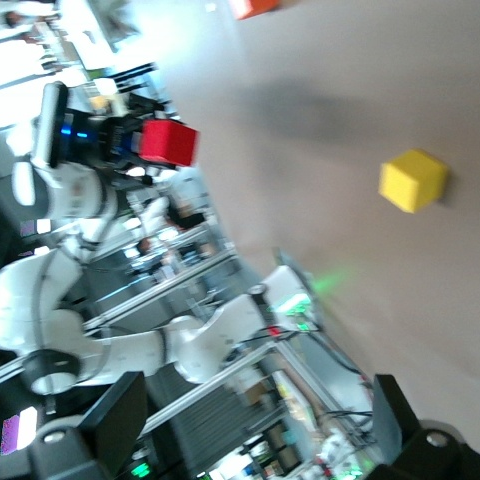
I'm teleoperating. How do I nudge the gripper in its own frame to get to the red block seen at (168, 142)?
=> left 134 mm / up 144 mm / forward 330 mm
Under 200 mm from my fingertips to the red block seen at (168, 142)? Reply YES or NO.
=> NO
